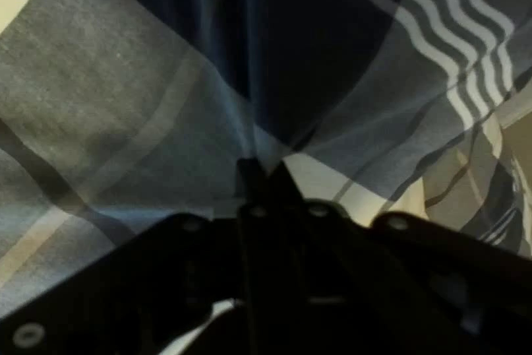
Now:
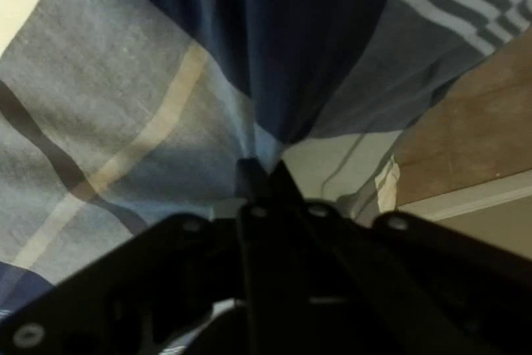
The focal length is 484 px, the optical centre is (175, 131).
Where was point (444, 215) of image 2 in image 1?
[530, 106]
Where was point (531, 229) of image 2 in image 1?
out of view
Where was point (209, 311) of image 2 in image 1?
on the gripper
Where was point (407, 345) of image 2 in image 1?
on the gripper
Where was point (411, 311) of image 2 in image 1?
on the gripper
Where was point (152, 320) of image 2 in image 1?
on the gripper
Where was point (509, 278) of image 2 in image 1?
on the gripper
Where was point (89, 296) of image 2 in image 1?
on the gripper
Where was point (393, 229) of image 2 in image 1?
on the gripper
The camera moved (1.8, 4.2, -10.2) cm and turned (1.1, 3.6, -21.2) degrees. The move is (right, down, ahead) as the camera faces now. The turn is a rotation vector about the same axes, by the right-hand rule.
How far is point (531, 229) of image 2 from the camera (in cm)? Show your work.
Same point in image 1: out of view, so can't triangulate
Depth by eye ≈ 135.7 cm
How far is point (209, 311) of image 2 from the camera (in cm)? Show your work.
Same point in image 1: it moves with the camera, so can't triangulate
Depth by eye ≈ 12.7 cm
